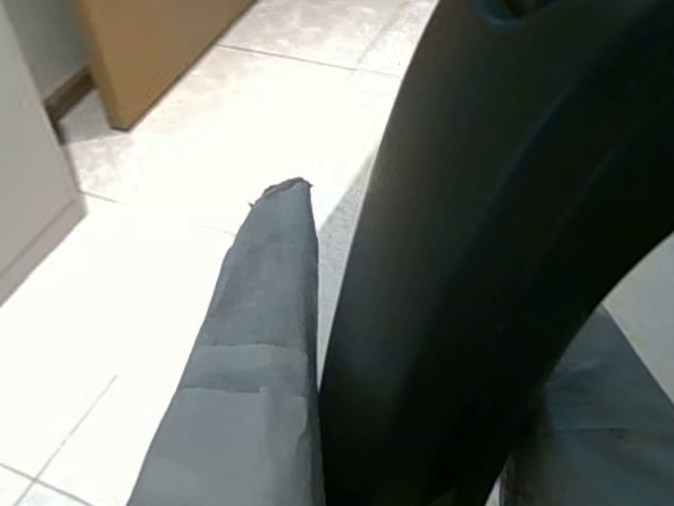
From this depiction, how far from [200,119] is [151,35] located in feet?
0.745

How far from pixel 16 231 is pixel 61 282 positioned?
0.431ft

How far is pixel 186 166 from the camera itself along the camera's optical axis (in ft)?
6.159

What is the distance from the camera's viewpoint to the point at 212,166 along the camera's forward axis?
1866mm

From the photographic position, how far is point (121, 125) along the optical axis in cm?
199.4

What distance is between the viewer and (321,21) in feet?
7.356

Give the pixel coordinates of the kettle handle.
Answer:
(473,233)

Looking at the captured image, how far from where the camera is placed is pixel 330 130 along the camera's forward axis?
1.906 metres

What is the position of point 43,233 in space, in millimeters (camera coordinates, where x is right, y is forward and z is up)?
(-581, 1682, 38)

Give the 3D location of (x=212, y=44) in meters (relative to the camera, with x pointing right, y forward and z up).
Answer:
(-0.323, 2.218, 0.538)

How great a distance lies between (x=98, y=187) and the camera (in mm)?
1867

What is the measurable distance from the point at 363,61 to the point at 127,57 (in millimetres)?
559

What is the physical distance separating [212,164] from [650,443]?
1.823 metres

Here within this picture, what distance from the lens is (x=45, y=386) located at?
148.5cm

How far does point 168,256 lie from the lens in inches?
66.28
